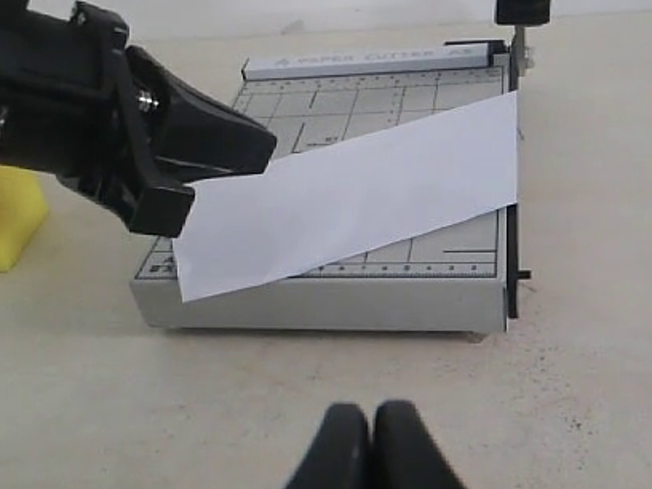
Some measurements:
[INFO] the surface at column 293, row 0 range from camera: 67 centimetres
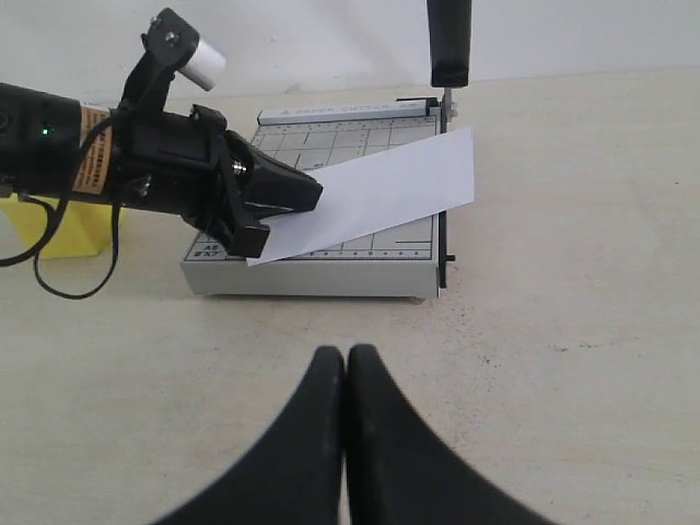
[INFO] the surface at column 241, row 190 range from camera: 33 centimetres
